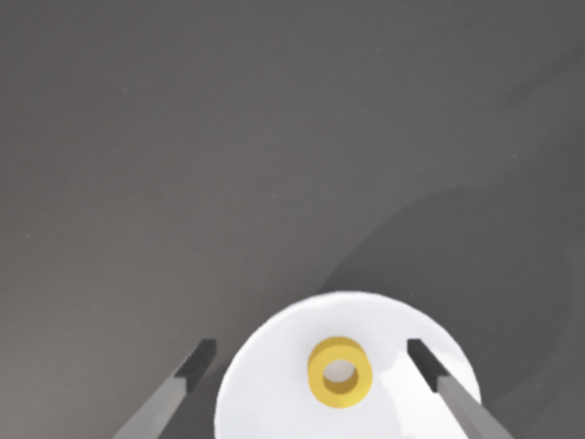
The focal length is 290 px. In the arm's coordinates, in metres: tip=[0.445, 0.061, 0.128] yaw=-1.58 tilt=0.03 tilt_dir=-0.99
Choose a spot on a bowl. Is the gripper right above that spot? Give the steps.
Bowl: pixel (358, 438)
Where the gripper would land: (308, 305)
Gap right in the picture ≈ 0.046 m
Gap up in the picture ≈ -0.148 m
Picture right, in the arm's axes = (cos(yaw), sin(yaw)) = (cos(-1.58), sin(-1.58)) = (-0.009, -1.000)
Picture up, in the arm's axes = (-sin(yaw), cos(yaw)) = (1.000, -0.009)
Move = gap right · picture right + gap up · picture up = 0.046 · (-0.009, -1.000) + (-0.148) · (1.000, -0.009) = (-0.148, -0.045) m
New position = tip + move = (0.445, 0.061) + (-0.148, -0.045) = (0.297, 0.016) m
Distance to move = √((-0.148)² + (-0.045)²) = 0.155 m
Lined up (within 0.02 m)? 0.155 ≥ 0.02, so no
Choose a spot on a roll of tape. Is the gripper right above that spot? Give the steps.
Roll of tape: pixel (348, 387)
Where the gripper would land: (308, 305)
Gap right in the picture ≈ 0.036 m
Gap up in the picture ≈ -0.093 m
Picture right, in the arm's axes = (cos(yaw), sin(yaw)) = (cos(-1.58), sin(-1.58)) = (-0.009, -1.000)
Picture up, in the arm's axes = (-sin(yaw), cos(yaw)) = (1.000, -0.009)
Move = gap right · picture right + gap up · picture up = 0.036 · (-0.009, -1.000) + (-0.093) · (1.000, -0.009) = (-0.093, -0.035) m
New position = tip + move = (0.445, 0.061) + (-0.093, -0.035) = (0.352, 0.026) m
Distance to move = √((-0.093)² + (-0.035)²) = 0.099 m
Lined up (within 0.02 m)? 0.099 ≥ 0.02, so no
